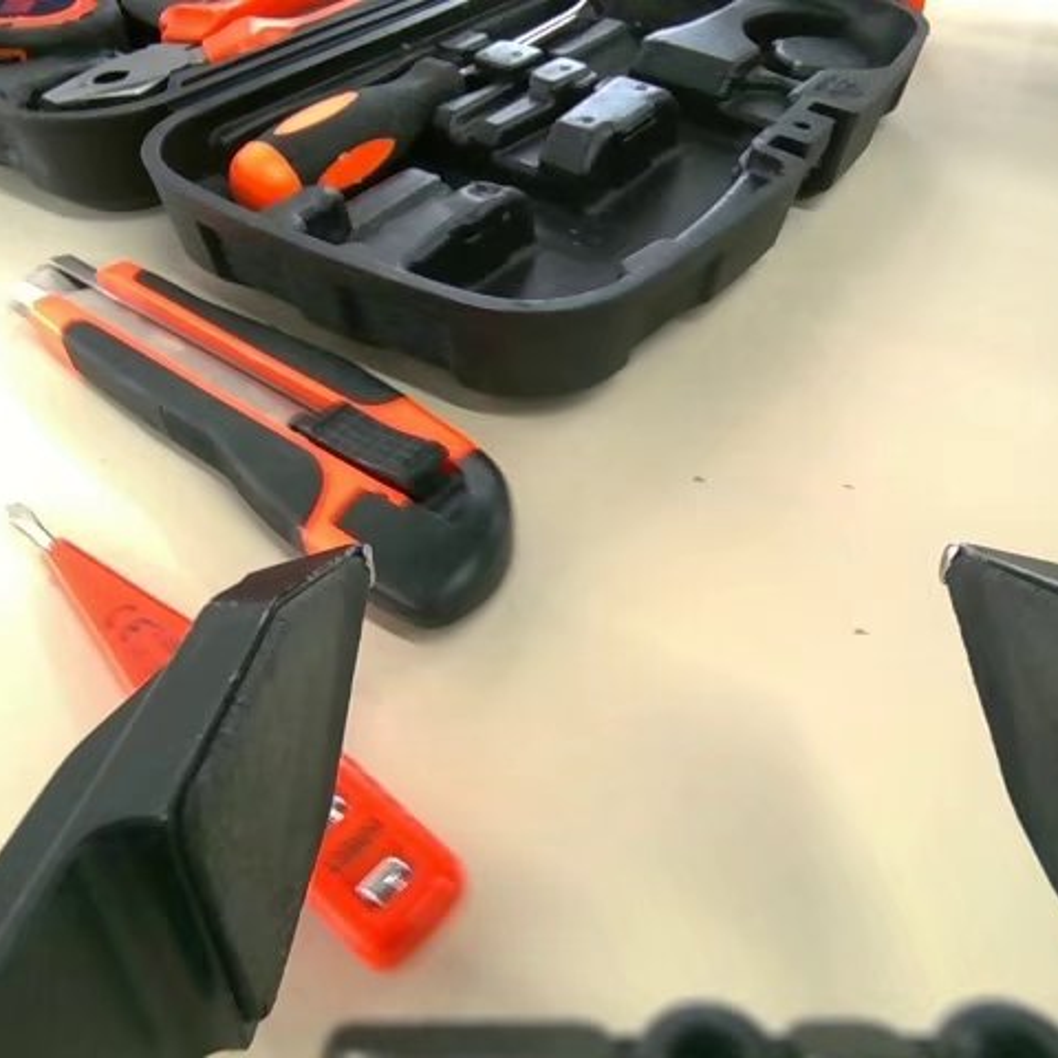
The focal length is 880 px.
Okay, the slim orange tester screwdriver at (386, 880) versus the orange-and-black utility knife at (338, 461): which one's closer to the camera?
the slim orange tester screwdriver
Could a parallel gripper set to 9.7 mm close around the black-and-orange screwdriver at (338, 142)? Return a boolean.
false
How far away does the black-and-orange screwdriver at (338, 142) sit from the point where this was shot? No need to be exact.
roughly 23 cm
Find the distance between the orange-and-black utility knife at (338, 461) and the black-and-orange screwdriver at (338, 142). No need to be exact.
roughly 11 cm
